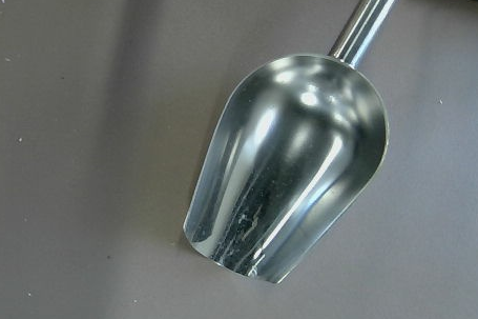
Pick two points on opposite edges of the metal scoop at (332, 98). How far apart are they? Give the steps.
Actual size ≈ 8.0 cm
Opposite edges: (286, 58), (386, 146)
Apparent size = √((386 − 286)² + (146 − 58)²) = 133 px
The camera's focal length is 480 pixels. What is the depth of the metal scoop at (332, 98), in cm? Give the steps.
Distance from the camera = focal length × actual size / apparent size = 480 × 8.0 / 133 = 28.9 cm
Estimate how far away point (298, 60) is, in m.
0.285
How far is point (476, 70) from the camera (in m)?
0.332
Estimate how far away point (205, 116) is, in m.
0.329
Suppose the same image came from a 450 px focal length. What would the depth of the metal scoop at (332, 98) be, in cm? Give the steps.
Distance from the camera = focal length × actual size / apparent size = 450 × 8.0 / 133 = 27.1 cm
